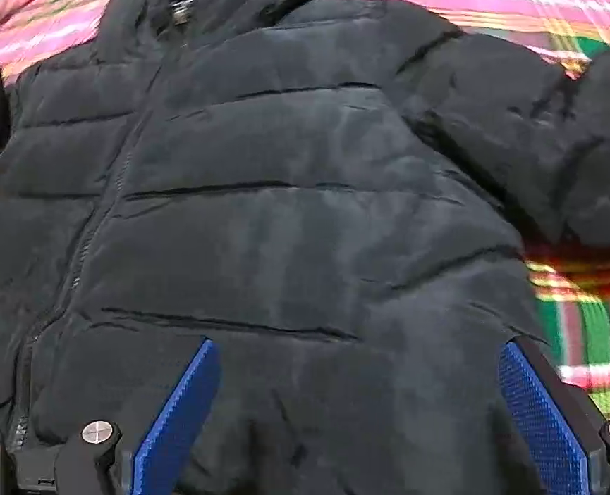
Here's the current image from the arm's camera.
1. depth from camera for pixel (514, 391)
10.3 centimeters
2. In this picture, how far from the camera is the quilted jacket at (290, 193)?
22.1 centimeters
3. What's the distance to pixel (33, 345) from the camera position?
19.1 centimeters
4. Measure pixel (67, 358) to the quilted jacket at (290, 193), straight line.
14.2 centimeters
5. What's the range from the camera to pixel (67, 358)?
18.4 centimeters
